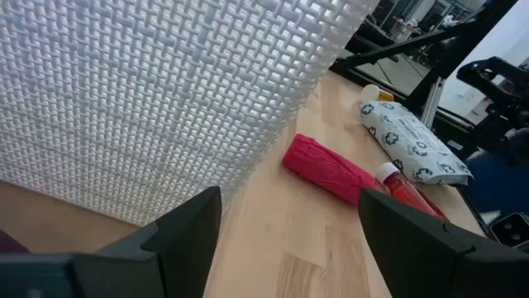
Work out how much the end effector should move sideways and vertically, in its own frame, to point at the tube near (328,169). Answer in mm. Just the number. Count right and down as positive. 60, 68
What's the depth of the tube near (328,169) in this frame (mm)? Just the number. 306
